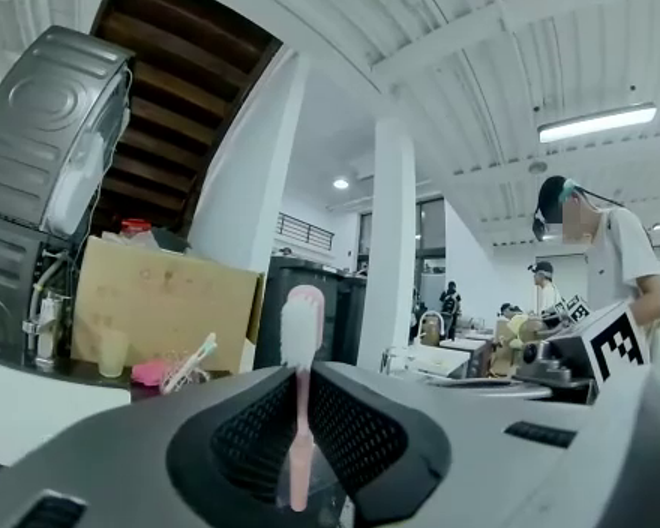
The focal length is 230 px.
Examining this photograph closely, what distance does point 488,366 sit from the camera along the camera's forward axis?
11.245 ft

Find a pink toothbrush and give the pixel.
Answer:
(303, 393)

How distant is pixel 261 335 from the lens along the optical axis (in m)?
1.182

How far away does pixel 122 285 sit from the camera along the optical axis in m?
0.443

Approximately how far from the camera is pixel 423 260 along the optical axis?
6099 millimetres

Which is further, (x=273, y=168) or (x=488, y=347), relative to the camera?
(x=488, y=347)

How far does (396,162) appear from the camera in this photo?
1514 mm

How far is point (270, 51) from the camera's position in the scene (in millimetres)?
1149

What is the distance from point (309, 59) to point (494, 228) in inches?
175.39

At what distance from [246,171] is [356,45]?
1.233 m

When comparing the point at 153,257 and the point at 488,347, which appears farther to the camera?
the point at 488,347

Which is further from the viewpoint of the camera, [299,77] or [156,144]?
[156,144]

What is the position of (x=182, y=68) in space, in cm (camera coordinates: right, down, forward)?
(-103.1, -139.8, 107.8)

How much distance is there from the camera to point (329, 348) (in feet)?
4.599

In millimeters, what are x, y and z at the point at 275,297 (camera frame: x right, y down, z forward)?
(-294, 185, 1195)

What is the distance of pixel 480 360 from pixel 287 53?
3.804 metres

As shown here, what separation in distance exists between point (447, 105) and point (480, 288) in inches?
190.92

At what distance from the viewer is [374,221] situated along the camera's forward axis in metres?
1.559
